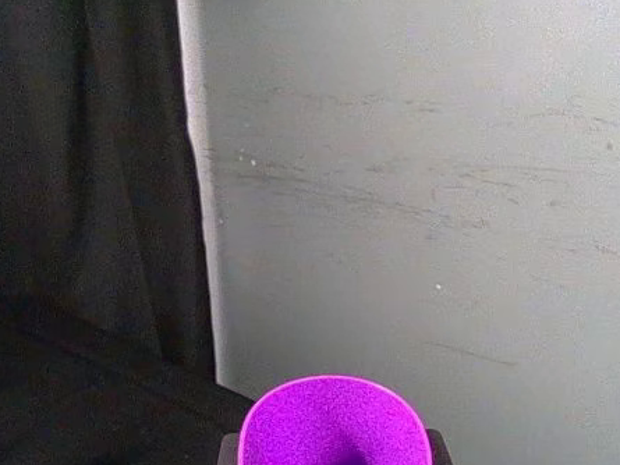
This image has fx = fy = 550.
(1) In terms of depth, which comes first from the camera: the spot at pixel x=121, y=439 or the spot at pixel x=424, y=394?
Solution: the spot at pixel x=121, y=439
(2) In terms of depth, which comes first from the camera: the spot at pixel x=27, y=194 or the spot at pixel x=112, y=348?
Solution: the spot at pixel x=112, y=348
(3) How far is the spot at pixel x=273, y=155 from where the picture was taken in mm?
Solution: 845 millimetres
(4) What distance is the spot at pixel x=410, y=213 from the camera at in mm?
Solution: 740 millimetres
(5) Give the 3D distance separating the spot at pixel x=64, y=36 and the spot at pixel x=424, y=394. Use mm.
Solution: 740 millimetres
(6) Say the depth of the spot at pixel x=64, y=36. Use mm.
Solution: 780 millimetres
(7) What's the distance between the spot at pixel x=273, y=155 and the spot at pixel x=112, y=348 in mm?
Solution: 367 millimetres
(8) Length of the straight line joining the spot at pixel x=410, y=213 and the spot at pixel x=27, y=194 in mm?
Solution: 563 millimetres
